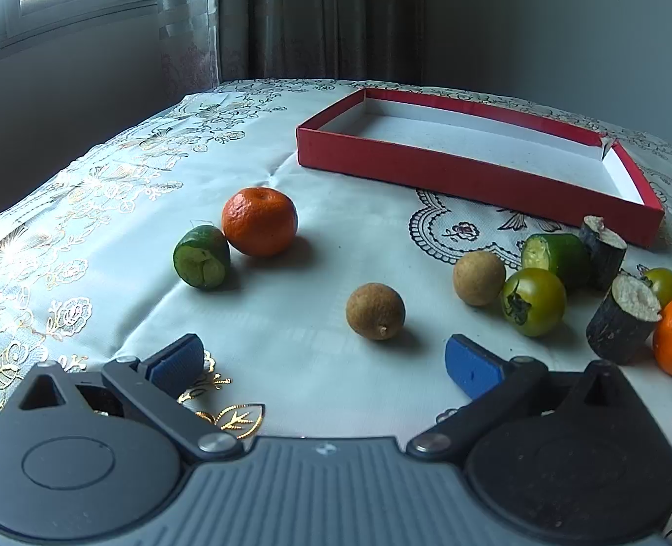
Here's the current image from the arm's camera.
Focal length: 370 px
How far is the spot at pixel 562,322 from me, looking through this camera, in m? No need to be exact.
About 0.17 metres.
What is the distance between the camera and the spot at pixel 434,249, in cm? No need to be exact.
About 22 centimetres.
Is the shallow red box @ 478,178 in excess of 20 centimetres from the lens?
Yes.
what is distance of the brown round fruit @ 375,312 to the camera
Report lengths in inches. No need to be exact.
About 6 inches.
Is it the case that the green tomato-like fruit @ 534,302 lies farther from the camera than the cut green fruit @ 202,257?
No.
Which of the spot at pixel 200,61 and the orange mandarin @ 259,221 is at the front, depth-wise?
The orange mandarin @ 259,221.
